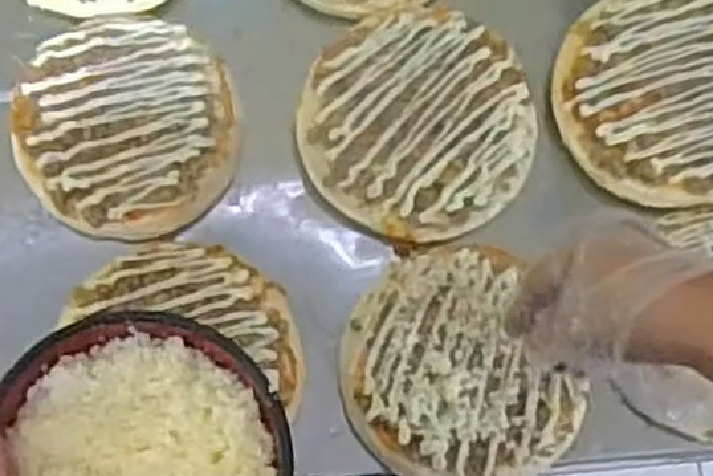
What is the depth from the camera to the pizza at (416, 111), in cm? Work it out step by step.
Edge pixels: (294, 125), (539, 125)
True size across the line of sight ≈ 15.7 cm
Apparent size = 539 − 294 = 245 px
Focal length ≈ 1000 px
Distance from the camera = focal length × true size / apparent size = 1000 × 15.7 / 245 = 64.1 cm
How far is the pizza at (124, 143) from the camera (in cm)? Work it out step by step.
Edge pixels: (9, 128), (240, 128)
True size across the line of sight ≈ 14.6 cm
Apparent size = 240 − 9 = 231 px
Distance from the camera = focal length × true size / apparent size = 1000 × 14.6 / 231 = 63.2 cm
